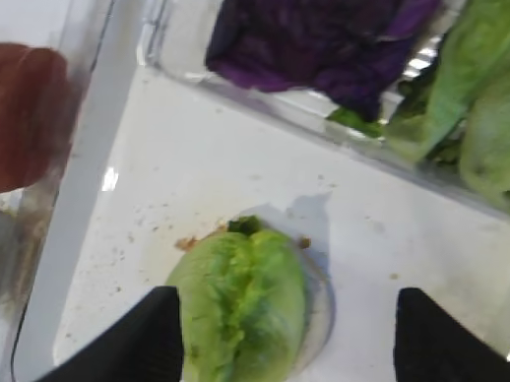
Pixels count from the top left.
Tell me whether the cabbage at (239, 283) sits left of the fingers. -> Yes
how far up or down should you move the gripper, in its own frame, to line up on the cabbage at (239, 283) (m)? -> Down 0.05 meters
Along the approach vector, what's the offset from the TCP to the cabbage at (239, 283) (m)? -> 0.10 meters
